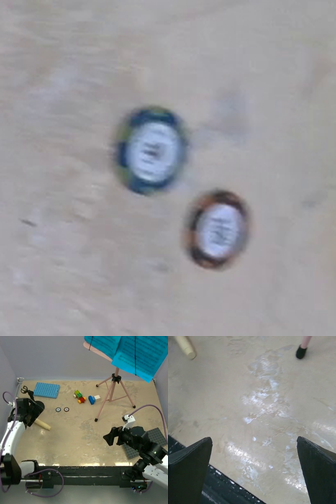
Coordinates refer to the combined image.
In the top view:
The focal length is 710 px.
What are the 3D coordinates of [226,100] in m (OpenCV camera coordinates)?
(0.026, -0.031, 0.358)

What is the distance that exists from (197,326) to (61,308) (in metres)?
0.087

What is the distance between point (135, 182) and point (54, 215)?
4.2cm

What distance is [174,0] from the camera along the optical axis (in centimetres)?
32.7

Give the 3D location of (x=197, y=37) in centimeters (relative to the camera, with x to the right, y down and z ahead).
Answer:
(1.1, -5.9, 33.9)

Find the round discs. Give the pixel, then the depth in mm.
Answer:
(151, 148), 328 mm

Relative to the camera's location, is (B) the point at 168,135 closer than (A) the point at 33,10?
No

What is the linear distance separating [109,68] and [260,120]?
3.84 inches

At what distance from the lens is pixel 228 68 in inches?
14.01

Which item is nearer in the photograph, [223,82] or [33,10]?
[33,10]

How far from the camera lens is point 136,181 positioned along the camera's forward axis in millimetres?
324

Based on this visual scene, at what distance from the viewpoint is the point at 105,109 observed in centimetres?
31.1

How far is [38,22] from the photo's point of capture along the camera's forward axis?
0.927ft

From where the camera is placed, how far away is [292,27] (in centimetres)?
38.0

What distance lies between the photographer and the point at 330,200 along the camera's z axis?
423 millimetres

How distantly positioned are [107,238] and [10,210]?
0.053 m

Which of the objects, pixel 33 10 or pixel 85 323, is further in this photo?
pixel 85 323

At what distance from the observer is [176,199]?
34.7 cm
